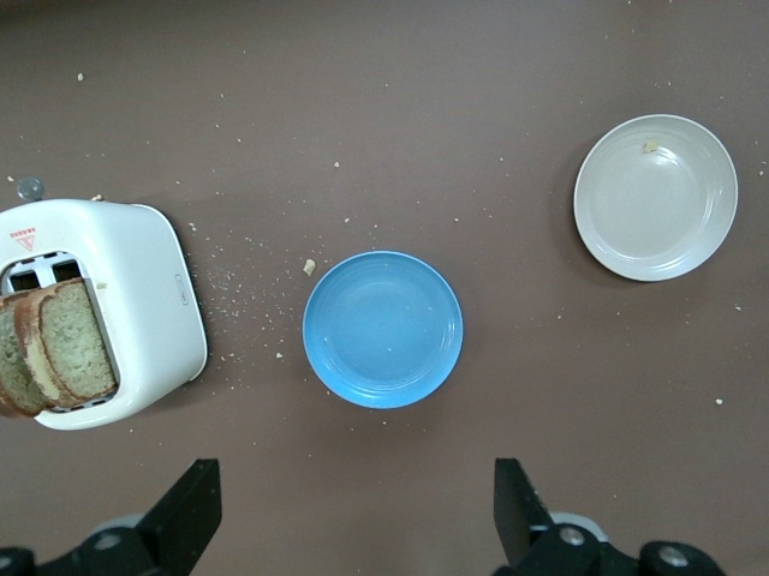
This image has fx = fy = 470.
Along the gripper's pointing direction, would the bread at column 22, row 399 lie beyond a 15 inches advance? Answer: no
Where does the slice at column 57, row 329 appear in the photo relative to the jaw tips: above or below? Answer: above
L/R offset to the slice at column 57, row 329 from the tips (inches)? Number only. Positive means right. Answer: -11
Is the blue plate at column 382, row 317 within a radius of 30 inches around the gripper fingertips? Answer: yes
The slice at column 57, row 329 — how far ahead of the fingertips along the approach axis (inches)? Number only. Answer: 9
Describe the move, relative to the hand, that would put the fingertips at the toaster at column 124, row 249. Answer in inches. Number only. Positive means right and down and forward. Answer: [-10, -3, +12]
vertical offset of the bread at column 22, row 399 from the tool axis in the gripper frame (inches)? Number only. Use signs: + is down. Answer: +2
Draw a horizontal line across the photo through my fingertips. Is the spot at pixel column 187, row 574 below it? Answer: yes
